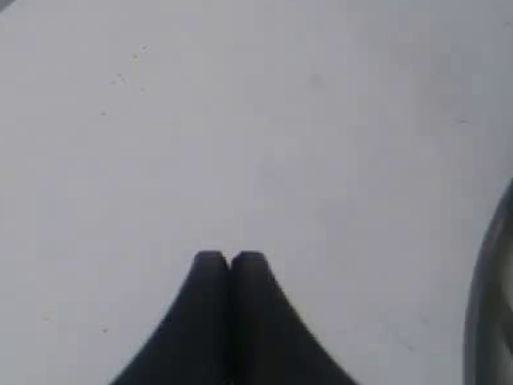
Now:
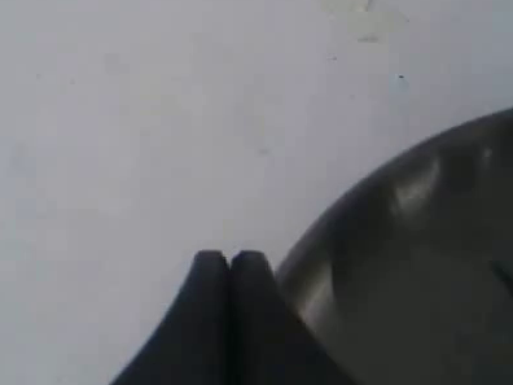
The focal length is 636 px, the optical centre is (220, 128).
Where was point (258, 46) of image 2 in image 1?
[431, 35]
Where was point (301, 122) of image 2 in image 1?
[485, 89]
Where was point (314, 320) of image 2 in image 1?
out of view
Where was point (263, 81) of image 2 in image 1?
[443, 63]
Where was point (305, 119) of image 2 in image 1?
[488, 86]
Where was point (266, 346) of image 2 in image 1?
on the gripper
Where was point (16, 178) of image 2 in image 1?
[262, 191]
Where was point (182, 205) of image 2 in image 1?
[396, 183]
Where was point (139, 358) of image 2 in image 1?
on the gripper
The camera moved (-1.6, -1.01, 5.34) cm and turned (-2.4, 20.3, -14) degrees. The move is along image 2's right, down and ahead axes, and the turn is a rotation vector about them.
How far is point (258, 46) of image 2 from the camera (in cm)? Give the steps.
In image 1: (431, 35)
Lens distortion: small
Without the rotation = (431, 35) rotated by (2.4, -20.3, 14) degrees = (219, 38)
Disparity in x = 219 - 258 = -39 px
Pixels from centre = 219 - 220 = -1 px
Depth = (focal length * move right - pixels from centre * move ahead) / disparity = (636 * (-1.6) - (-1) * 5.34) / (-39) = (-1017.6 - (-5.34)) / (-39) = -1012.26 / (-39) = 26.0 cm
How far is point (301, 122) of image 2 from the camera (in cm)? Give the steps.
In image 1: (485, 89)
Lens distortion: small
Without the rotation = (485, 89) rotated by (2.4, -20.3, 14) degrees = (252, 100)
Disparity in x = 252 - 301 = -49 px
Pixels from centre = 252 - 220 = 32 px
Depth = (focal length * move right - pixels from centre * move ahead) / disparity = (636 * (-1.6) - 32 * 5.34) / (-49) = (-1017.6 - 170.88) / (-49) = -1188.48 / (-49) = 24.3 cm
